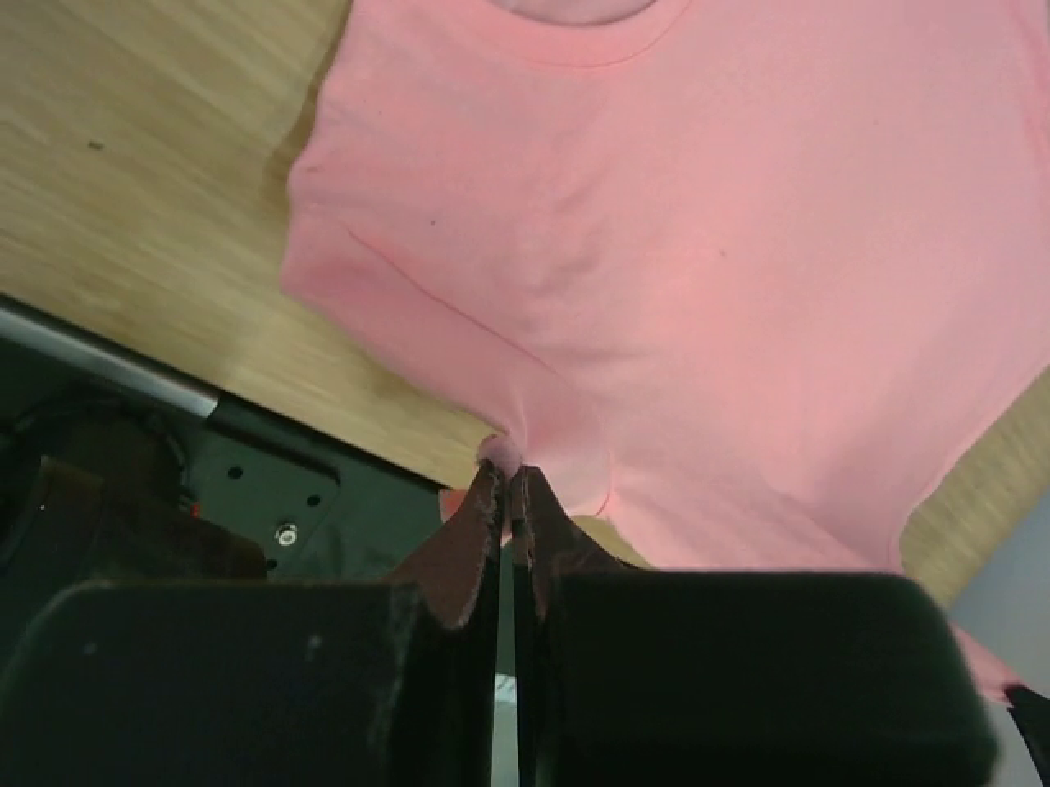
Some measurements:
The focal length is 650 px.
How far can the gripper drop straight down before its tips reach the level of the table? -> 0.169 m.
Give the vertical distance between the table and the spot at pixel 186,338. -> 0.000 m.
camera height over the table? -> 0.282 m.
